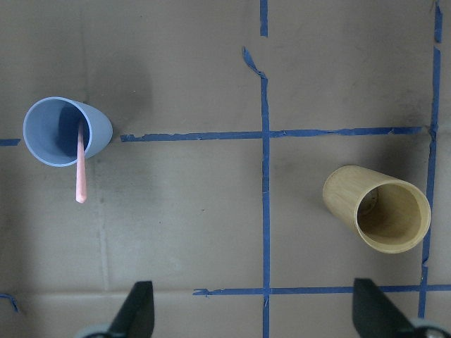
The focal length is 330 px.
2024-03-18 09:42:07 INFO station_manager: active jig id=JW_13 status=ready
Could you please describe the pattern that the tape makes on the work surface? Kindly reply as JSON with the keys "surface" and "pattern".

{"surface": "work surface", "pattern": "grid of crossing straight lines"}

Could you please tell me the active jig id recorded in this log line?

The active jig id is JW_13.

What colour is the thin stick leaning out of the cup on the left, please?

Light pink.

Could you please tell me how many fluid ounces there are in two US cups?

There are 16 US fluid ounces in two US cups.

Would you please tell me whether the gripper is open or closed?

It is open.

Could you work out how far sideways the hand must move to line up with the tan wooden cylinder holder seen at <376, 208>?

200 mm to the right, more or less.

